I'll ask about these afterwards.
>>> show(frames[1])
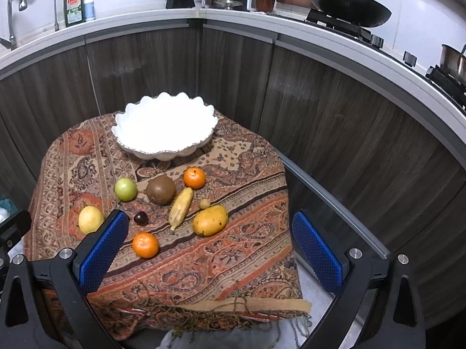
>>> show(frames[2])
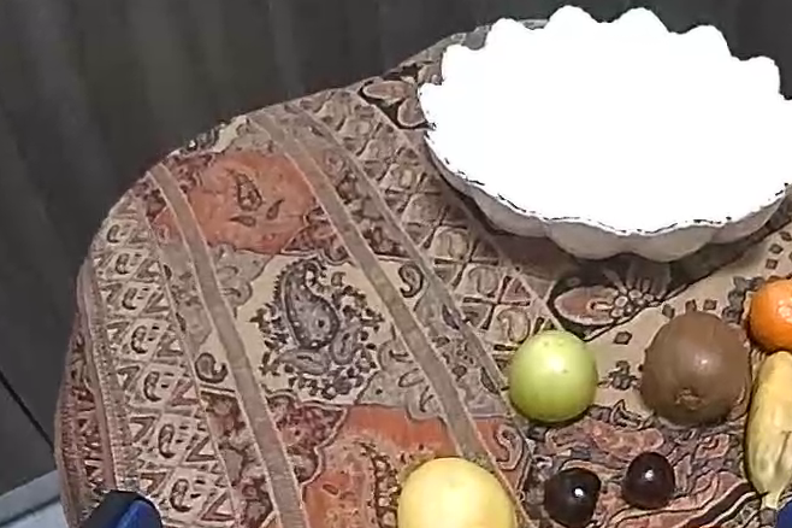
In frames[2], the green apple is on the right.
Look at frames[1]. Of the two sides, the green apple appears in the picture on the left.
